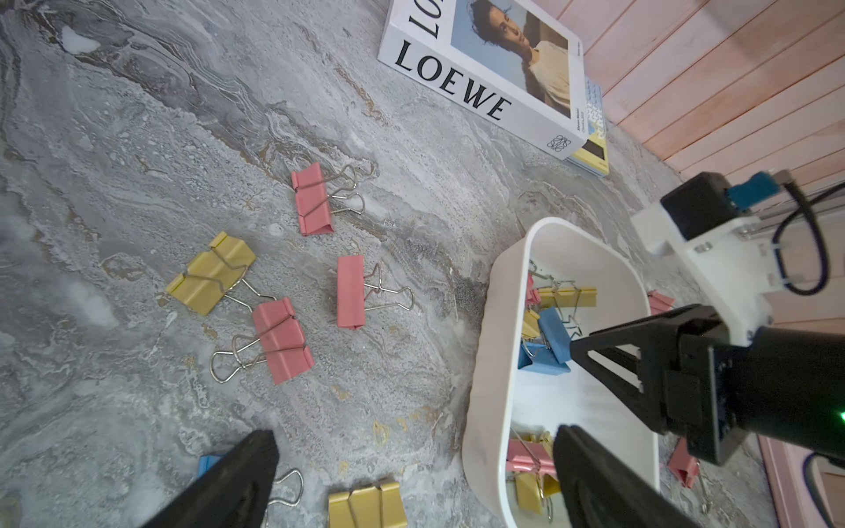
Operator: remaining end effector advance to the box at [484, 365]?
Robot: 122 mm
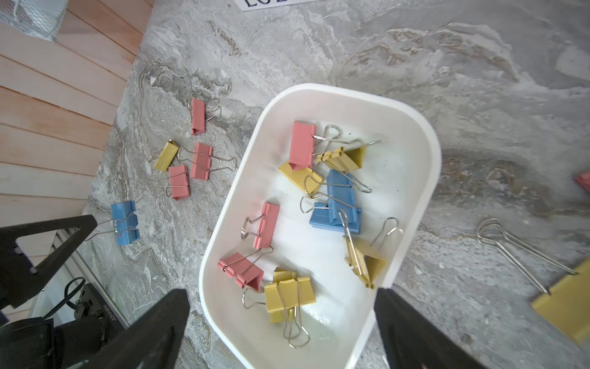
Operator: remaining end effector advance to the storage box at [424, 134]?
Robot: 87 mm
